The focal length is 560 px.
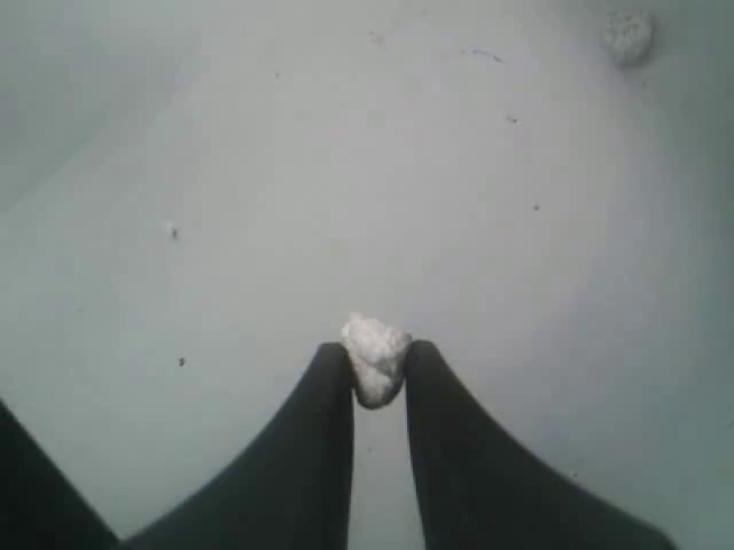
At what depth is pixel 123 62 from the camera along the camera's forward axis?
22.4cm

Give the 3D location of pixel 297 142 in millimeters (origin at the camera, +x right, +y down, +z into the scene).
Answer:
(-26, -41, 221)

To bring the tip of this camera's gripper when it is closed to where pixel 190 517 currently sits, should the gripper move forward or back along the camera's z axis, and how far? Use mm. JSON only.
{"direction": "back", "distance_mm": 58}

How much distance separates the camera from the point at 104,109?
0.226 metres

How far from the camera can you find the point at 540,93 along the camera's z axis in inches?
8.33

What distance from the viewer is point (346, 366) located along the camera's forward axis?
0.116 metres

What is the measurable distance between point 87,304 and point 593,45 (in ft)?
0.725

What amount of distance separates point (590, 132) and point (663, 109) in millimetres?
27

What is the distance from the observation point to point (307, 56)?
0.714 ft

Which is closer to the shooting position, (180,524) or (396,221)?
(180,524)

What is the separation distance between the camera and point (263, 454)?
0.079 meters

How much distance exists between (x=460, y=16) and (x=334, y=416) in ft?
0.545

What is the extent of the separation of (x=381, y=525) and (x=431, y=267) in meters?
0.106

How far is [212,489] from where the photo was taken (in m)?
0.069

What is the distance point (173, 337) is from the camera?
0.759ft

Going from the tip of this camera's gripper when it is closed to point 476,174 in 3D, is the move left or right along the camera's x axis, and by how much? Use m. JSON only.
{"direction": "right", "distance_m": 0.043}

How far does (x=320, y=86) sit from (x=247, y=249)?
0.230ft

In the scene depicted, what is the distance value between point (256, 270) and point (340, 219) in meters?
0.040

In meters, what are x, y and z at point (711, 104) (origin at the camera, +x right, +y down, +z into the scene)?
(0.126, -0.052, 0.207)

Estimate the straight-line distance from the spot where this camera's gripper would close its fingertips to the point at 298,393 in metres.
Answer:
0.026

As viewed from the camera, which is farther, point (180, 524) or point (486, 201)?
point (486, 201)

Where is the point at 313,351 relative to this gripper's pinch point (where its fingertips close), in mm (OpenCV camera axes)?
(-20, 10, 107)

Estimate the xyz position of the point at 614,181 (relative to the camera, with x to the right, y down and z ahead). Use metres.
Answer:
(0.093, -0.025, 0.212)

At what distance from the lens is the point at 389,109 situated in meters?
0.217
